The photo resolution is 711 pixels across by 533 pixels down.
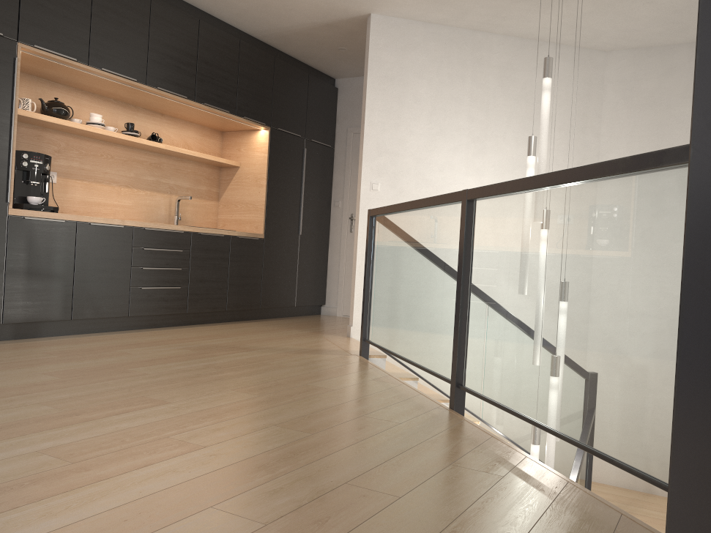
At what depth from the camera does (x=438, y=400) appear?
15.2 feet

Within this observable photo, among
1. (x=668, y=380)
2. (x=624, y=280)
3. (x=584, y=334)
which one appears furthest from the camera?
(x=584, y=334)

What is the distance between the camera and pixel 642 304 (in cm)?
182

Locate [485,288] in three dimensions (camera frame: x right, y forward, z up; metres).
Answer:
(0.55, 2.75, -0.09)

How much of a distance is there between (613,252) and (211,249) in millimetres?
4293

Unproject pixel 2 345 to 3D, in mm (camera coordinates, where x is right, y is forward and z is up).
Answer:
(-2155, 3961, -485)

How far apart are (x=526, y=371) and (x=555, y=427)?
0.26 meters

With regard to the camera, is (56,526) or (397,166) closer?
(56,526)

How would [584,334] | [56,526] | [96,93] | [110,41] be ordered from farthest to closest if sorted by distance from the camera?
[96,93]
[110,41]
[584,334]
[56,526]

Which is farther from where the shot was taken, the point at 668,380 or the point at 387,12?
the point at 387,12

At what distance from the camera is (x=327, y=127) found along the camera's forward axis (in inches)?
285

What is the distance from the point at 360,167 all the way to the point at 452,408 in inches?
115

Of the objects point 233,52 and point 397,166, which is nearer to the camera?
point 397,166

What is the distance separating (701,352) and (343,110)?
7.07 meters

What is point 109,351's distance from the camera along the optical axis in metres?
4.01

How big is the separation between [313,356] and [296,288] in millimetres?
2675

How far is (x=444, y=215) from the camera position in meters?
3.22

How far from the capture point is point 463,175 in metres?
5.63

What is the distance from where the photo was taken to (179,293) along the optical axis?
5421 millimetres

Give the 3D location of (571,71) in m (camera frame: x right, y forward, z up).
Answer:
(1.96, 5.88, 1.77)

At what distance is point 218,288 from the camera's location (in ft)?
19.1

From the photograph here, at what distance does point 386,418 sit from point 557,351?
83cm

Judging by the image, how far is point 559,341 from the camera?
2202 mm
